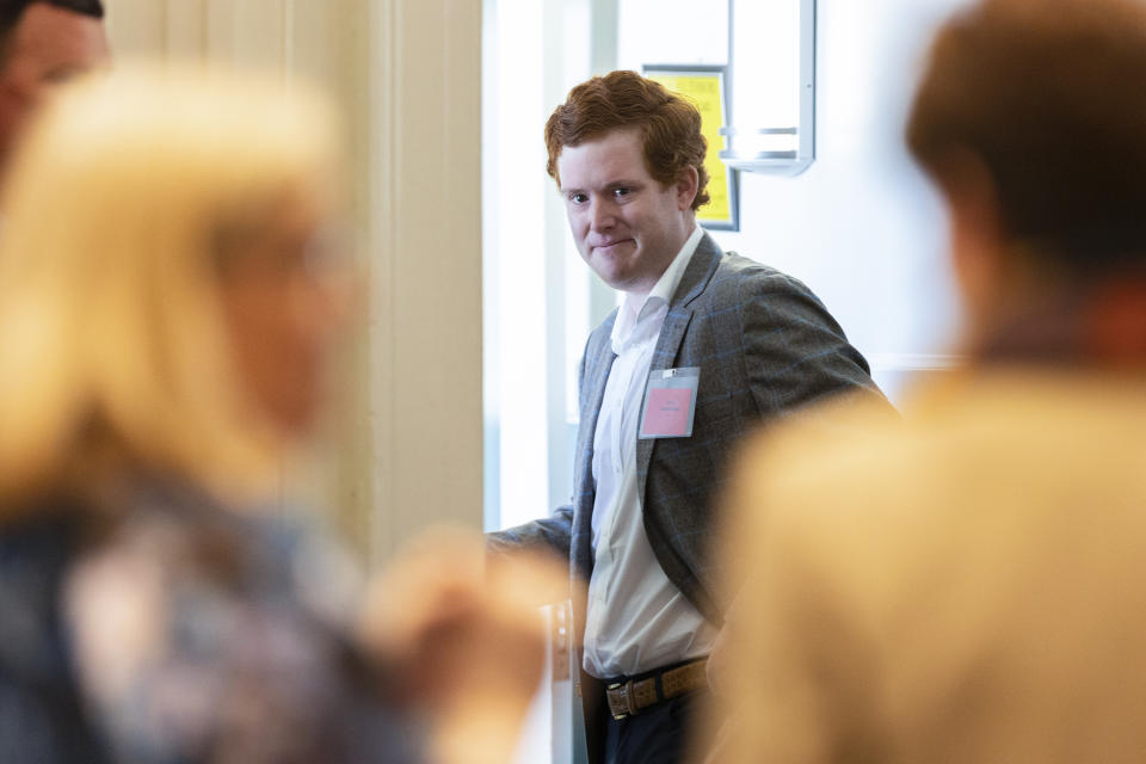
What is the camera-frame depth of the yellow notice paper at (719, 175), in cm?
683.1
